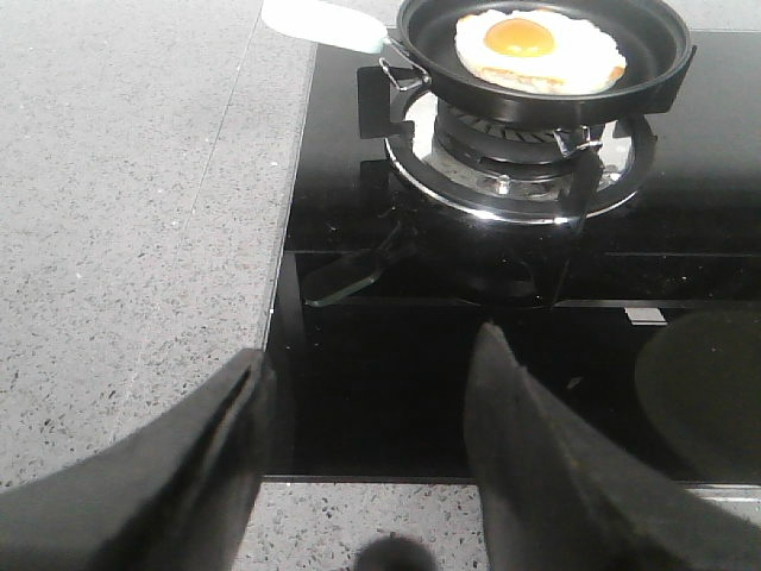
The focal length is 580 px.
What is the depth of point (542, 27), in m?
0.36
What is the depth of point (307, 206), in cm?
36.1
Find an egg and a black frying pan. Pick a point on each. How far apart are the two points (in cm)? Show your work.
Egg: pixel (538, 50), depth ~ 34.4 cm
Black frying pan: pixel (651, 35), depth ~ 35.6 cm
Gap across the image ~ 7.3 cm
Depth gap = 35.6 - 34.4 = 1.2 cm
Distance = sqrt(gap across the image**2 + depth gap**2) = sqrt(7.3**2 + 1.2**2) = 7.4 cm
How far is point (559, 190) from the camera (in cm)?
34.9
